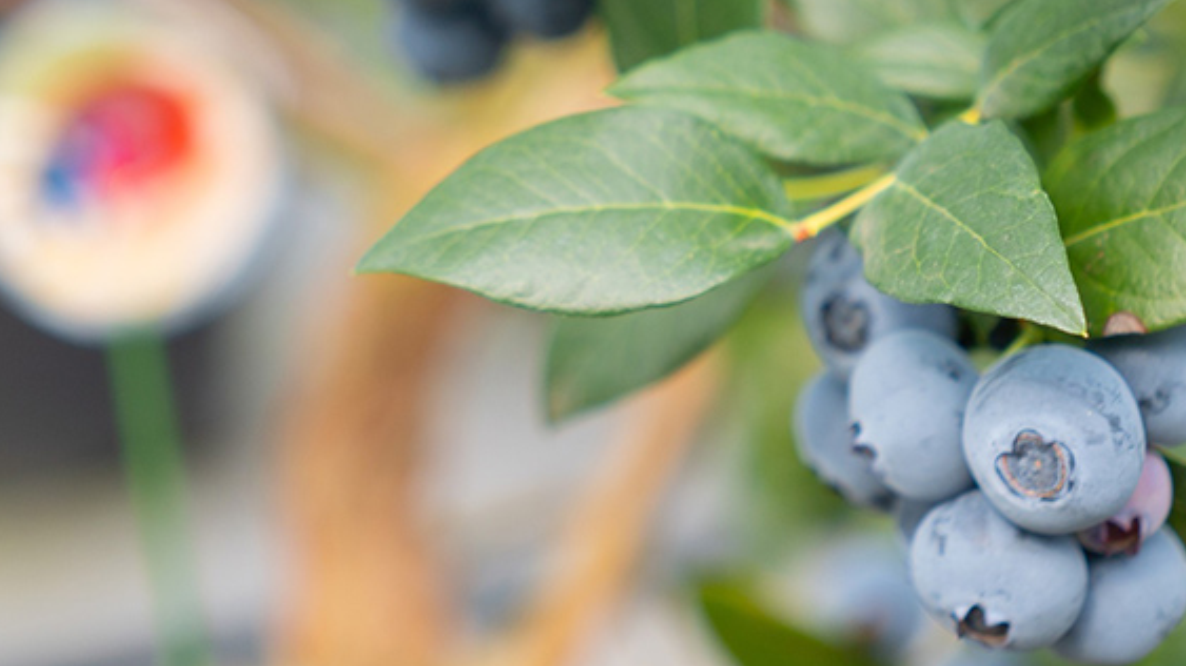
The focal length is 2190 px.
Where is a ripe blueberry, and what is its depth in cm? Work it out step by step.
Pixel: (997, 576)
Edge pixels: (917, 534), (1077, 616)
Apparent span = √((1077 - 917)² + (616 - 534)²) = 180 px
Actual span ≈ 1.6 cm
Distance = focal length · actual span / apparent span = 2190 · 1.6 / 180 = 19.5 cm
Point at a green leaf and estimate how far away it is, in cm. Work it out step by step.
Pixel: (595, 216)
Edge pixels: (359, 262), (784, 199)
Apparent span = √((784 - 359)² + (262 - 199)²) = 430 px
Actual span ≈ 3.8 cm
Distance = focal length · actual span / apparent span = 2190 · 3.8 / 430 = 19.4 cm
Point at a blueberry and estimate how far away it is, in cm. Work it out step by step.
Pixel: (1054, 439)
Edge pixels: (1012, 355), (1094, 521)
Apparent span = √((1094 - 1012)² + (521 - 355)²) = 185 px
Actual span ≈ 1.6 cm
Distance = focal length · actual span / apparent span = 2190 · 1.6 / 185 = 18.9 cm
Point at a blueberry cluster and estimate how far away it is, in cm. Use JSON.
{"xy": [1020, 458], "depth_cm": 18.6}
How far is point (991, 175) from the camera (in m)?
0.182
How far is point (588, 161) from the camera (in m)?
0.195
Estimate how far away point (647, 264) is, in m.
0.188
